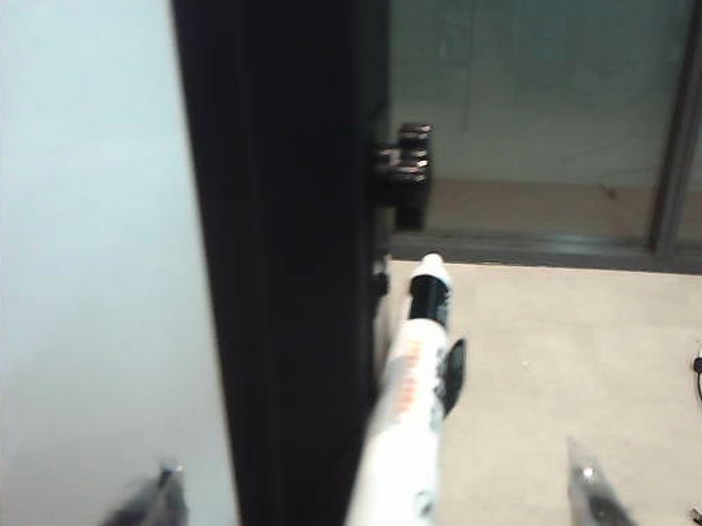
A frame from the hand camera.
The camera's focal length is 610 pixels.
How far should the hand move laterally to line up with the pen seen at (403, 438), in mm? Reply in plain English. Answer: 3 mm to the right to line up with the pen seen at (403, 438).
Suppose you drive the end effector forward by 35 mm. Would you still come up short of the pen seen at (403, 438)? Answer yes or no. Answer: No.
